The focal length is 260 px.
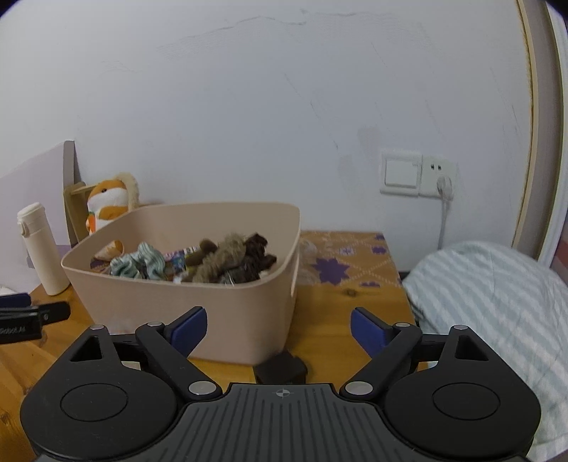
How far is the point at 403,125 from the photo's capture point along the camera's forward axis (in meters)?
0.44

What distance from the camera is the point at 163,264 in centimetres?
32.8

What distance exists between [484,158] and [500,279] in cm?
29.8

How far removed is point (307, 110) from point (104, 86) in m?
0.51

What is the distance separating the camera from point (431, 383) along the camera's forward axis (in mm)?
54

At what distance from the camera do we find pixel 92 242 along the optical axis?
0.32 m

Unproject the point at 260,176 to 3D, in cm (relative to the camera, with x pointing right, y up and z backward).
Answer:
(-4.5, 14.8, -53.2)

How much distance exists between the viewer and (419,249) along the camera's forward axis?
552 mm

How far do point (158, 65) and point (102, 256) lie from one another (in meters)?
0.43

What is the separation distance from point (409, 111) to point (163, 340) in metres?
0.54

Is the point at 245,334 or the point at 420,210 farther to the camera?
the point at 420,210

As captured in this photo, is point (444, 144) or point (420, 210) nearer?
point (444, 144)

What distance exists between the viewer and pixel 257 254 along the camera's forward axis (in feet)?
1.00

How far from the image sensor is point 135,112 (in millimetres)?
489

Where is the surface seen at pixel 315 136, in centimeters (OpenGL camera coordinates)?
(6.3, 21.6, -47.8)

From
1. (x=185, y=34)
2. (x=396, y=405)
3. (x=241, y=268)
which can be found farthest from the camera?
(x=185, y=34)

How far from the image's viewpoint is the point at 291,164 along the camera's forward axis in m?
0.51
